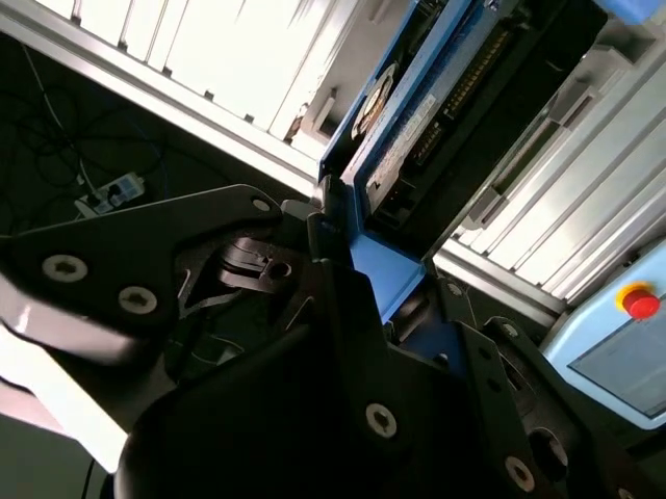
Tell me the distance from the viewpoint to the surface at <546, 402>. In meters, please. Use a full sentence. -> In this image, the depth of the surface at <546, 402> is roughly 0.102m.
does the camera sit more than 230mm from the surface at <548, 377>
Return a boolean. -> False
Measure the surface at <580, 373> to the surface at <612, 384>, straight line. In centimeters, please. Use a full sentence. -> The distance separating the surface at <580, 373> and the surface at <612, 384> is roughly 4.7cm.
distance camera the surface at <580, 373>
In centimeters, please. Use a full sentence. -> From where the picture was taken, the surface at <580, 373> is about 48.1cm away.
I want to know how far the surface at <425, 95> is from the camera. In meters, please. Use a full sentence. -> The estimated depth of the surface at <425, 95> from the camera is 0.134m.
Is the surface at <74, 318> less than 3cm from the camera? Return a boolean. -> False
